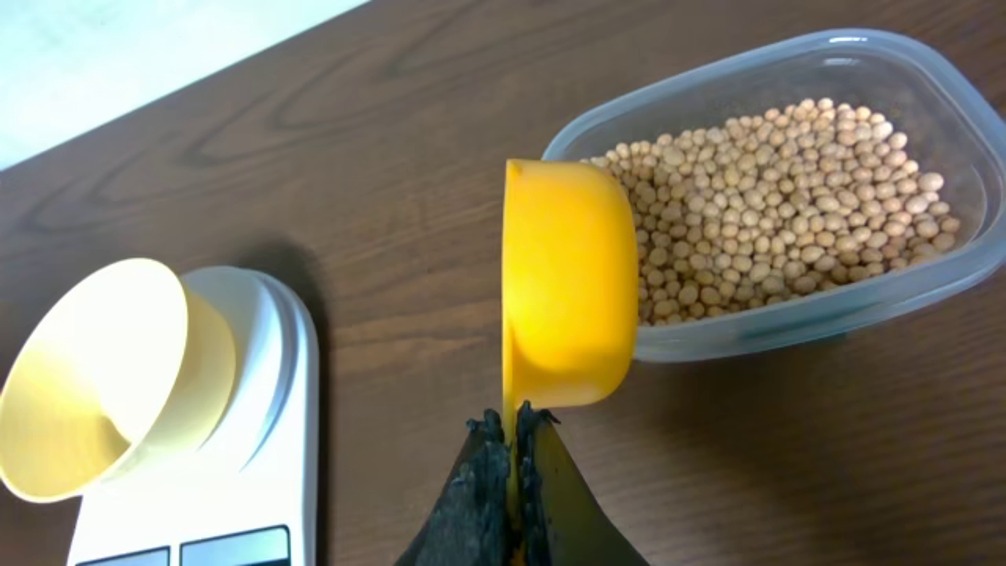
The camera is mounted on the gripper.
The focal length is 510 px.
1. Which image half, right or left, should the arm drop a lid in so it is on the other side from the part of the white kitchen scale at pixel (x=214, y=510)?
Right
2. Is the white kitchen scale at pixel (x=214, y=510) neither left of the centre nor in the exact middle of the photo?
No
